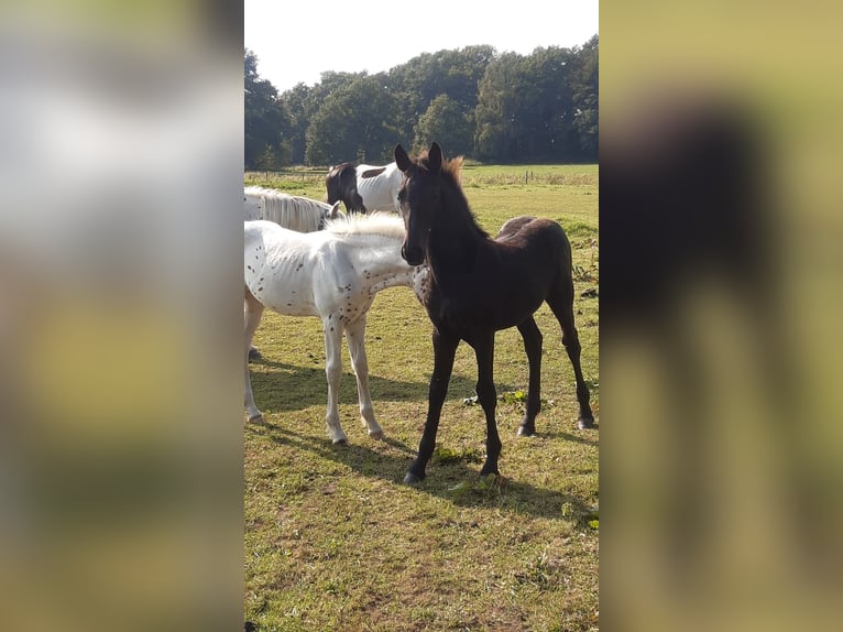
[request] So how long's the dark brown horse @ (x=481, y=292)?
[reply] 1.27 meters
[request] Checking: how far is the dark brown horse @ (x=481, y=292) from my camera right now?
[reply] 3.74 meters
